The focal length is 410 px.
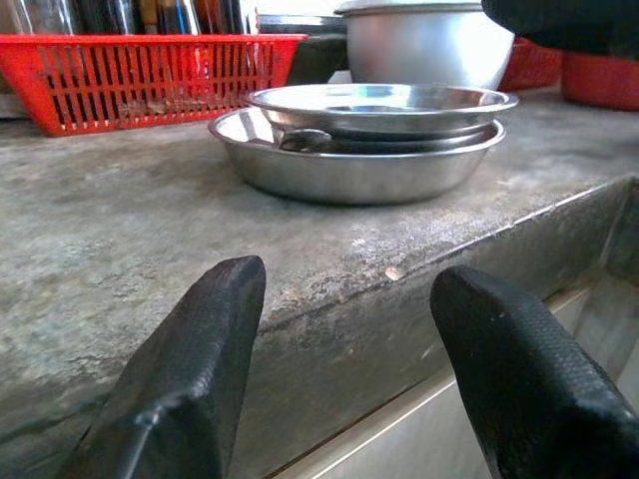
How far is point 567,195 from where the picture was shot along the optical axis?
0.24 meters

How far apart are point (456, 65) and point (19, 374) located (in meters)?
0.47

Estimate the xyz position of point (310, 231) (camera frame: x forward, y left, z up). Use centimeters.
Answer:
(19.3, 0.6, 0.4)

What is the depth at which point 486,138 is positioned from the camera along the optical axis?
0.743 ft

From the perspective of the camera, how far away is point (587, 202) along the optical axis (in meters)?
0.25

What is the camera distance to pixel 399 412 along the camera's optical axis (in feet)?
0.69

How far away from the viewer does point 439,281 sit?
10.3 cm

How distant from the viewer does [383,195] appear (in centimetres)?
21.0

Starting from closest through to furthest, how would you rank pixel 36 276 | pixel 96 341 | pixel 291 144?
pixel 96 341, pixel 36 276, pixel 291 144

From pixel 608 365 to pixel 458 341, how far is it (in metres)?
0.34

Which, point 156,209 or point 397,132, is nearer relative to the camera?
point 397,132

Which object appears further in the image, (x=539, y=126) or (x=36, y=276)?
(x=539, y=126)

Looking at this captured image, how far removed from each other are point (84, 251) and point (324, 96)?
0.664ft

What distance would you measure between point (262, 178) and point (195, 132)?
0.19 m

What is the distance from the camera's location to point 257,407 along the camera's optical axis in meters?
0.14

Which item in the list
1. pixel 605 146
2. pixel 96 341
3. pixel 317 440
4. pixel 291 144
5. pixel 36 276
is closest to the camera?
pixel 96 341

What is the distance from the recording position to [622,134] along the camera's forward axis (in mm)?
389

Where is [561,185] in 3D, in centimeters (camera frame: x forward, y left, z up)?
(25.6, -15.1, 3.5)

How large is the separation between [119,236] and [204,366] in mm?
150

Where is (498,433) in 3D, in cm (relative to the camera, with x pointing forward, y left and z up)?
(7.0, -3.0, -3.3)

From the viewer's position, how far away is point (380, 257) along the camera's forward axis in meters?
0.17

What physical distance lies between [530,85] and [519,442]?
779mm

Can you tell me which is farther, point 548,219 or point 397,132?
point 548,219
